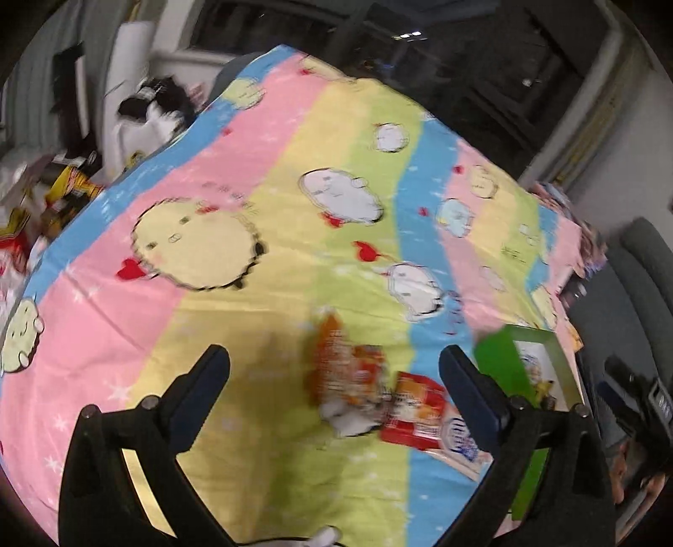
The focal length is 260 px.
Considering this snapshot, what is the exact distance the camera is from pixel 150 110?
32.8cm

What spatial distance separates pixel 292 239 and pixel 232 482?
0.27 metres

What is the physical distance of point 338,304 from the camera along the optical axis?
0.28 metres

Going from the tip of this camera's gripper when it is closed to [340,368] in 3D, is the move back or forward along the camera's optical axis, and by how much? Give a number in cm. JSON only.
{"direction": "forward", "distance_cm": 5.1}

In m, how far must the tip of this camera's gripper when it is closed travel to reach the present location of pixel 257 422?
0.10

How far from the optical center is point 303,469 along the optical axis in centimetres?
15.2

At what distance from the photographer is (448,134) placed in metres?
0.54

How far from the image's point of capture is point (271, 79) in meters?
0.40

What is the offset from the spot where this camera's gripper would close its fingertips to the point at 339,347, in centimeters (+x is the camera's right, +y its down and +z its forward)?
(0.2, 1.9, 6.0)

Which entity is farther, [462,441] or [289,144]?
[289,144]

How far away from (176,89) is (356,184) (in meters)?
0.44

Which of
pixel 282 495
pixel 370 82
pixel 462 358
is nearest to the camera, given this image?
pixel 462 358

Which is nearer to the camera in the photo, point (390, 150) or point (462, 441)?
point (462, 441)

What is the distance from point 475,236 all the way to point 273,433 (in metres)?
0.62

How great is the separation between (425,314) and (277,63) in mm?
572

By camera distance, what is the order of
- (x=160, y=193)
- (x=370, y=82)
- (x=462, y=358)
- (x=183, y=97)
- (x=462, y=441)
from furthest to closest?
(x=370, y=82) > (x=183, y=97) > (x=160, y=193) > (x=462, y=441) > (x=462, y=358)

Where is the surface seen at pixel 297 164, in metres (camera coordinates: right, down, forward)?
(-0.073, -0.207, 0.442)

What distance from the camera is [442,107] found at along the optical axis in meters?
0.94

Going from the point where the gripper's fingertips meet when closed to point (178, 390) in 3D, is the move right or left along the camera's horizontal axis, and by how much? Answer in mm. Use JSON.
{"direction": "left", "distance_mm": 54}

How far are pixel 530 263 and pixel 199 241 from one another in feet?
2.56

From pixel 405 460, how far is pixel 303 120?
558 millimetres

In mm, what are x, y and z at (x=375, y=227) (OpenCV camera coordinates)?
(64, -81, 421)

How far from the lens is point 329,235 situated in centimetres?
35.3

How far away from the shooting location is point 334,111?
0.45m

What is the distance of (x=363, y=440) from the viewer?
188 mm

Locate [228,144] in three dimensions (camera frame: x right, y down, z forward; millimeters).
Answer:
(-189, -228, 378)
